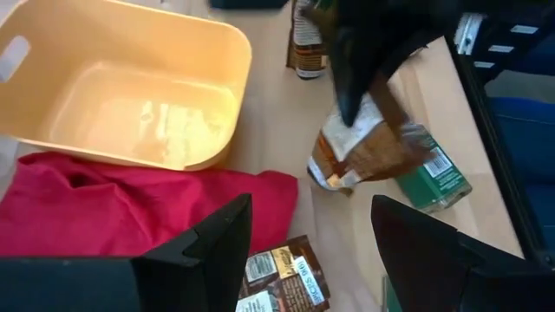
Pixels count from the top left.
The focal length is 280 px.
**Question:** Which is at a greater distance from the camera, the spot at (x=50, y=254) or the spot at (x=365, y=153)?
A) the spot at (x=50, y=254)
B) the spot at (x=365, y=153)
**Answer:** A) the spot at (x=50, y=254)

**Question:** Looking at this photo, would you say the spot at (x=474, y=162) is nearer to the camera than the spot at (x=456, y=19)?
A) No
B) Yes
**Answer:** A) No

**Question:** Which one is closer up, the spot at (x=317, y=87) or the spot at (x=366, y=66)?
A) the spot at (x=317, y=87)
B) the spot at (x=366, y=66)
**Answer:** B) the spot at (x=366, y=66)

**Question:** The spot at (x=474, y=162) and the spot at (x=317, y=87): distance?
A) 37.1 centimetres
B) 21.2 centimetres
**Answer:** B) 21.2 centimetres

